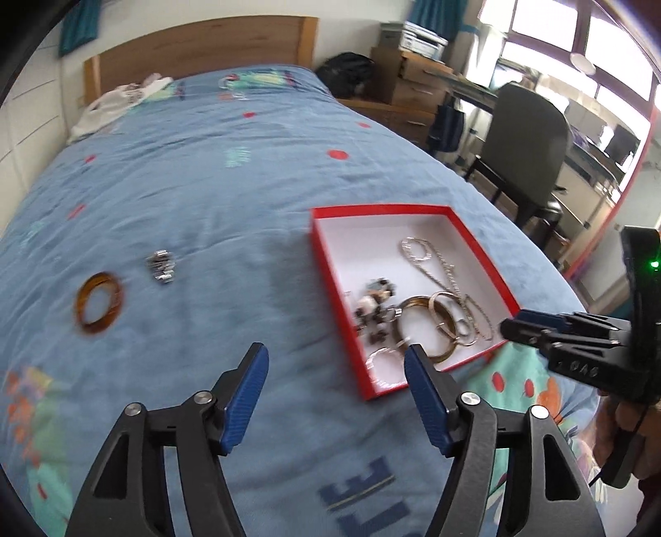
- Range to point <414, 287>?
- 27.9 cm
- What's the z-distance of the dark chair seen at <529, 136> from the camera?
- 66.5 cm
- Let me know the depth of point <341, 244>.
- 30.0 cm
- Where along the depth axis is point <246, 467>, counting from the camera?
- 14.5 cm
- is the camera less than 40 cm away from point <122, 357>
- yes
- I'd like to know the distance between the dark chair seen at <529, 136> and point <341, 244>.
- 100.1 cm
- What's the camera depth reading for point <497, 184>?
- 89.9 cm
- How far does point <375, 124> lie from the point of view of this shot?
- 72.5 cm
